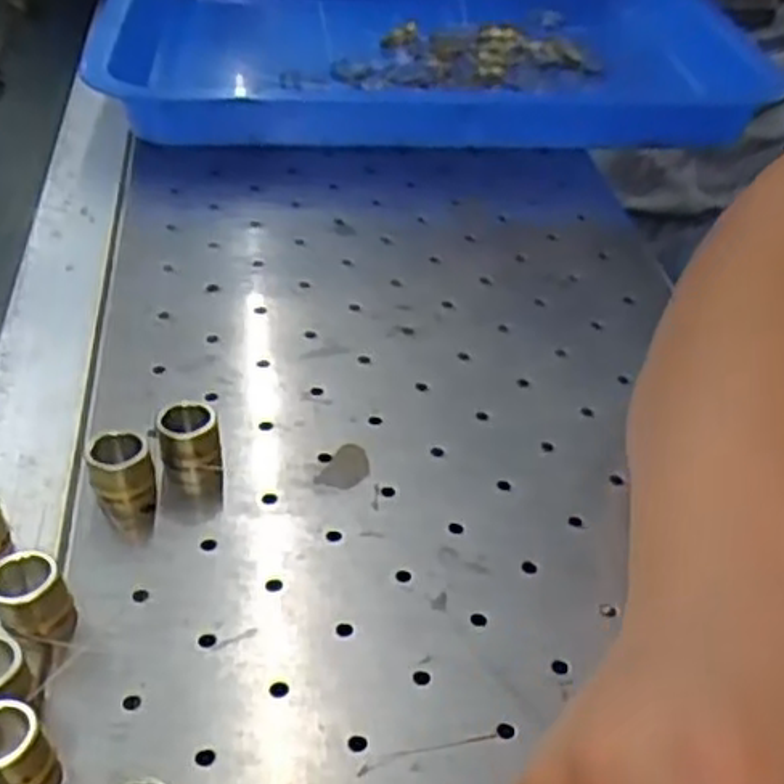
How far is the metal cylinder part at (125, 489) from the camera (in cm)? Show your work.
Opposite edges: (115, 431), (132, 534)
Actual size ≈ 3.4 cm
Size in pixels = √((132 - 115)² + (534 - 431)²) = 104 px
Focal length ≈ 990 px
Distance = focal length · actual size / size in pixels = 990 · 3.4 / 104 = 32.4 cm
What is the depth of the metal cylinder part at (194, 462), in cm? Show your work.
Opposite edges: (186, 401), (199, 511)
Actual size ≈ 3.8 cm
Size in pixels = √((199 - 186)² + (511 - 401)²) = 111 px
Distance = focal length · actual size / size in pixels = 990 · 3.8 / 111 = 33.9 cm
